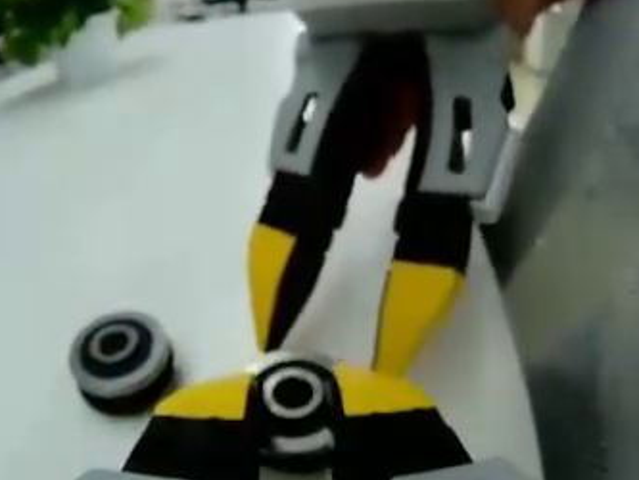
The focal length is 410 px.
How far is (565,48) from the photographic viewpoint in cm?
18.7

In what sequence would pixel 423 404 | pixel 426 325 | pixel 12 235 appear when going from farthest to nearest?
pixel 12 235
pixel 426 325
pixel 423 404

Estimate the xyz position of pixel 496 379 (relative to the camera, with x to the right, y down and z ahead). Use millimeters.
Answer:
(71, 57, 146)

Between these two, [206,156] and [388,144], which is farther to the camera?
[206,156]

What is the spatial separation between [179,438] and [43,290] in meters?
0.166

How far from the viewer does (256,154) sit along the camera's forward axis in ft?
1.059

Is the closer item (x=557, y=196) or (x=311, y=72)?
(x=311, y=72)

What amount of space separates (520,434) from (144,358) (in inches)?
5.50

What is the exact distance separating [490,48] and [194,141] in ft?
0.961

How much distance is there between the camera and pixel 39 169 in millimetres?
323

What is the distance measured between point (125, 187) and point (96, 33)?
52.0cm

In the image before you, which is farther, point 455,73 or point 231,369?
point 231,369

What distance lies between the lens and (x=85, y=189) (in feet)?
0.935

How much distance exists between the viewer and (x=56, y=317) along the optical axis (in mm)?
173

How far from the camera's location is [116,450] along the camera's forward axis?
0.400 feet

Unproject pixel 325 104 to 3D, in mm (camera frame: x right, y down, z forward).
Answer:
(3, -51, 149)

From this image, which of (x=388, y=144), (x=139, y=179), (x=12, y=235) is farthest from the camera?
(x=139, y=179)

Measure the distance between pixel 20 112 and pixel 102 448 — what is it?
653 mm

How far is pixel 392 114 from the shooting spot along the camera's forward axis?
6.82 inches

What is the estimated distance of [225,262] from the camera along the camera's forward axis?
212 mm

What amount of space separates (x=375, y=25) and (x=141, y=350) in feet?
0.489

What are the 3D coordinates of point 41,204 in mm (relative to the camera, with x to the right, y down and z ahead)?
(-219, -22, 267)

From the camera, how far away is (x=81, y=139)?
38.4cm
